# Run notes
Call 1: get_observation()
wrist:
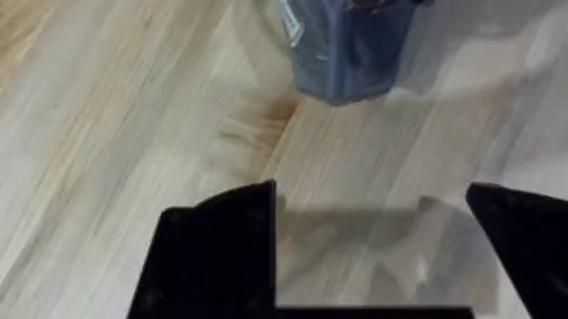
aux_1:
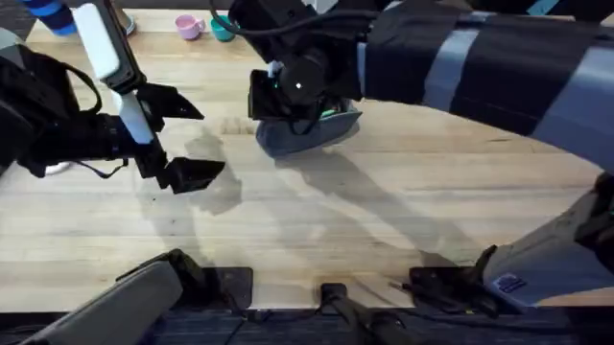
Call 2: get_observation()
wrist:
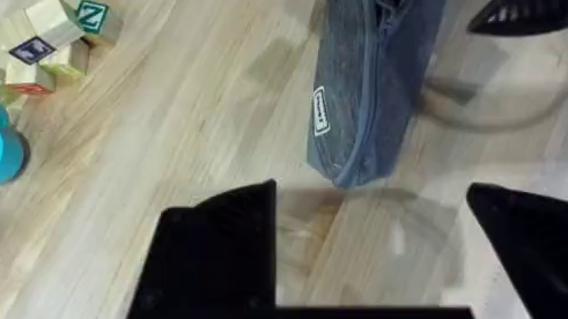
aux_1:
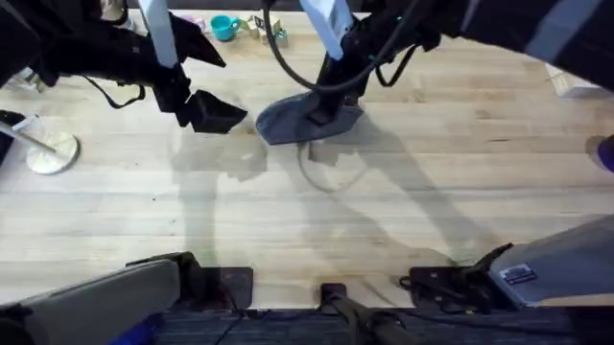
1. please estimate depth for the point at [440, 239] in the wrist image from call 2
The point at [440, 239] in the wrist image from call 2 has a depth from the camera of 14.1 in.
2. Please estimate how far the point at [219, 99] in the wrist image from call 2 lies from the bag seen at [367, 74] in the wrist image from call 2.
A straight line from the point at [219, 99] in the wrist image from call 2 to the bag seen at [367, 74] in the wrist image from call 2 would be 6.1 in long.
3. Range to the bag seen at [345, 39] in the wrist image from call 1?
The bag seen at [345, 39] in the wrist image from call 1 appears at a camera distance of 10.4 in.
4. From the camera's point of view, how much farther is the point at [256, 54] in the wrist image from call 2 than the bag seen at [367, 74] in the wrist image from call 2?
The range offset of the point at [256, 54] in the wrist image from call 2 beyond the bag seen at [367, 74] in the wrist image from call 2 is 4.2 in.
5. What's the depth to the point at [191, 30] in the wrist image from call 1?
From where the picture was taken, the point at [191, 30] in the wrist image from call 1 is about 13.7 in away.
